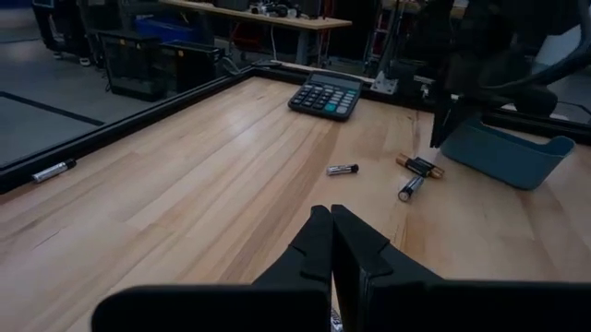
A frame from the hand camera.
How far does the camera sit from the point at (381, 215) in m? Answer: 0.328 m
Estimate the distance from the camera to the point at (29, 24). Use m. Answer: 4.256 m
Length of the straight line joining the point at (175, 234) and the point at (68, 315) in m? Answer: 0.094 m
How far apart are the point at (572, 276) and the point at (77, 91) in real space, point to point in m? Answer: 3.516 m
